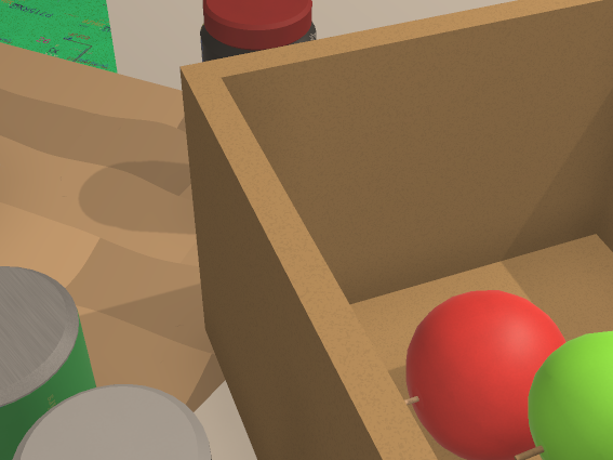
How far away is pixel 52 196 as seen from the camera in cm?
57.0

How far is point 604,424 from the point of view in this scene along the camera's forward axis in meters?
0.280

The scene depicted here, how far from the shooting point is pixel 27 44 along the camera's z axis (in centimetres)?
234.3

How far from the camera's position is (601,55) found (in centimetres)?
44.2

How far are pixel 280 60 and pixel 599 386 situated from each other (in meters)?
0.186

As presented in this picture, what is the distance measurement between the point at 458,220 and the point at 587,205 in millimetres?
90

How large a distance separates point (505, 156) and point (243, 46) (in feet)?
0.486

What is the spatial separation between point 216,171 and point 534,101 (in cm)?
18.2

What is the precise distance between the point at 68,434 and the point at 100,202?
28.9 centimetres

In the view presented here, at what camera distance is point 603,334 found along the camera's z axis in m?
0.304

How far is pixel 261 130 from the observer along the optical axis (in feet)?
1.285

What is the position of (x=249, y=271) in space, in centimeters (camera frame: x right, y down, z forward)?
(-2.2, 1.6, 33.9)

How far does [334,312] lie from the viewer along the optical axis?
0.896 feet

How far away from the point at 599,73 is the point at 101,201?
311 millimetres

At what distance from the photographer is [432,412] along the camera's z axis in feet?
1.294

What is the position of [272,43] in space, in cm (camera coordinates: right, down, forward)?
(-1.7, -9.6, 45.5)

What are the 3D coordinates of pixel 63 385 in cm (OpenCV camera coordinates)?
(-9.4, 6.0, 34.2)

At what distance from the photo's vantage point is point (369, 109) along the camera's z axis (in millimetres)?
408
